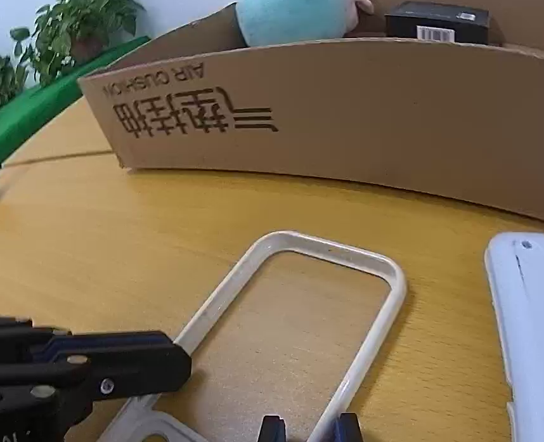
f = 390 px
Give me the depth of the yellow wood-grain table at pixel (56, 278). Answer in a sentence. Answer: From the viewpoint of this photo, the yellow wood-grain table at pixel (56, 278) is 21.8 cm away.
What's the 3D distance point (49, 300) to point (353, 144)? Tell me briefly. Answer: The distance of point (49, 300) from point (353, 144) is about 19.2 cm.
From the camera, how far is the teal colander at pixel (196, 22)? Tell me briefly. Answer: There isn't a teal colander in this view.
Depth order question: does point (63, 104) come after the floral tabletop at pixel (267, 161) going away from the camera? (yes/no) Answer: I can't find the floral tabletop in this picture.
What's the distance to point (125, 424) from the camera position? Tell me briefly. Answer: The range from the camera to point (125, 424) is 12.7 cm.
